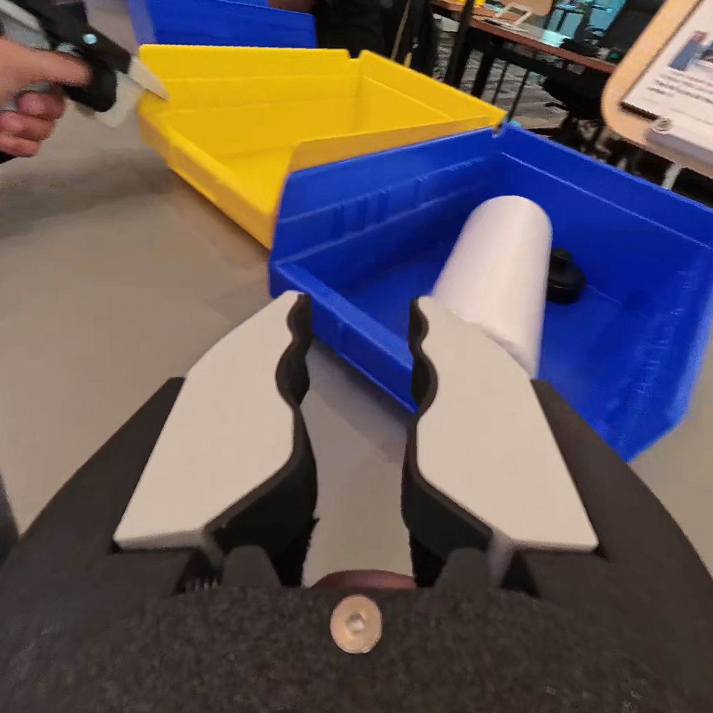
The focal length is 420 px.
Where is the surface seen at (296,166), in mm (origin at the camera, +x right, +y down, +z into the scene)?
(-40, -129, 274)

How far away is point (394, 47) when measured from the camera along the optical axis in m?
1.24

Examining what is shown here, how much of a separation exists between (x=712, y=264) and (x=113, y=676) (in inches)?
14.44

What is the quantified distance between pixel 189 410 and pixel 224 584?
34 millimetres

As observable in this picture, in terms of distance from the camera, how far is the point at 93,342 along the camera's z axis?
0.827ft

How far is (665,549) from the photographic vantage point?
0.205 feet

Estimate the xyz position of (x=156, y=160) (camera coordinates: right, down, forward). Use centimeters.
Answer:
(-20.6, -20.3, 42.1)

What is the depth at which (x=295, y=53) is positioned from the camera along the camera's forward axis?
1.428 ft

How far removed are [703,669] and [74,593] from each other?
7.8cm

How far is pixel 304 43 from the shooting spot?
74.0 cm

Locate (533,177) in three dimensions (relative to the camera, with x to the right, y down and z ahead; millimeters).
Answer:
(171, -175, 392)

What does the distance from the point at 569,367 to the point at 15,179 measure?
18.93 inches

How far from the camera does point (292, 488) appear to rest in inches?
2.82

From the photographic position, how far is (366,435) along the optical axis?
243mm

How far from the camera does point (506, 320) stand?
22.7cm

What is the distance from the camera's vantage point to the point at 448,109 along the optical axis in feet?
1.48

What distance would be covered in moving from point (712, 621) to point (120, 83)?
43.9cm
